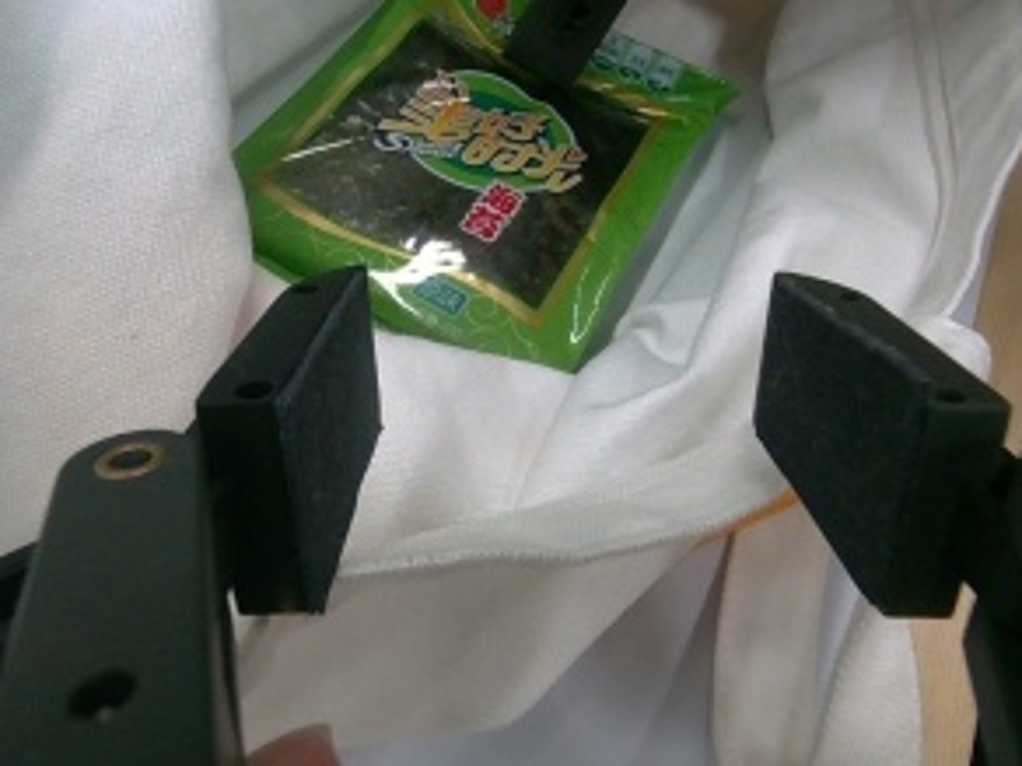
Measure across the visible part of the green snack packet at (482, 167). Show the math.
True span ≈ 10.4 cm
Edge pixels: (314, 78), (639, 250)
Apparent span = √((639 - 314)² + (250 - 78)²) = 368 px
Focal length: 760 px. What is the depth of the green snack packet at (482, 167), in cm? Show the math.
Distance = focal length × true span / apparent span = 760 × 10.4 / 368 = 21.5 cm
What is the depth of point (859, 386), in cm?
8.8
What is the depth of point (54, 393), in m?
0.113
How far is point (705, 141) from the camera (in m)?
0.252
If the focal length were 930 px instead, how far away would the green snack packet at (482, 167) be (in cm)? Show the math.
Distance = focal length × true span / apparent span = 930 × 10.4 / 368 = 26.3 cm
